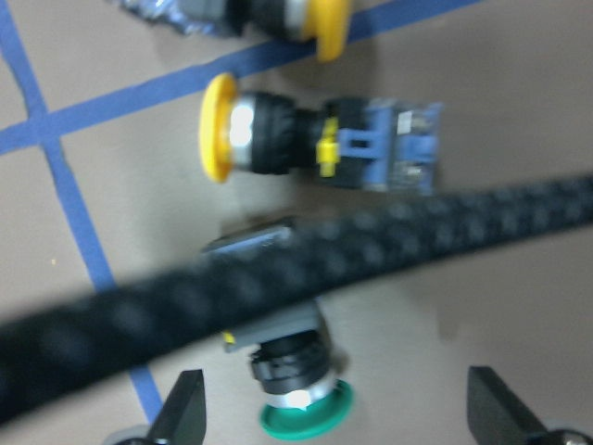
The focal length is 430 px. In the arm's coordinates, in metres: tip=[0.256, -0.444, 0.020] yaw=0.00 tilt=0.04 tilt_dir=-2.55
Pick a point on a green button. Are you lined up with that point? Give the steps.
Green button: at (302, 408)
Where the gripper would land: (331, 368)
Error right in the picture ≈ -0.012 m
Error up in the picture ≈ -0.016 m
Picture right, in the arm's axes = (cos(yaw), sin(yaw)) = (cos(0.00), sin(0.00)) = (1.000, 0.000)
Picture up, in the arm's axes = (-sin(yaw), cos(yaw)) = (0.000, 1.000)
Move = error right × picture right + error up × picture up = -0.012 × (1.000, 0.000) + (-0.016) × (0.000, 1.000) = (-0.012, -0.016) m
Target = tip + move = (0.256, -0.444) + (-0.012, -0.016) = (0.244, -0.460) m
Length of the move = √((-0.012)² + (-0.016)²) = 0.02000 m
Lined up (within 0.02 m)? 0.02000 ≥ 0.02, so no
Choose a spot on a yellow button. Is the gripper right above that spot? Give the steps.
Yellow button: at (222, 131)
Where the gripper would land: (331, 368)
Error right in the picture ≈ -0.036 m
Error up in the picture ≈ 0.091 m
Picture right, in the arm's axes = (cos(yaw), sin(yaw)) = (cos(0.00), sin(0.00)) = (1.000, 0.000)
Picture up, in the arm's axes = (-sin(yaw), cos(yaw)) = (0.000, 1.000)
Move = error right × picture right + error up × picture up = -0.036 × (1.000, 0.000) + 0.091 × (0.000, 1.000) = (-0.036, 0.091) m
Target = tip + move = (0.256, -0.444) + (-0.036, 0.091) = (0.220, -0.353) m
Length of the move = √((-0.036)² + 0.091²) = 0.098 m
Lined up (within 0.02 m)? 0.098 ≥ 0.02, so no
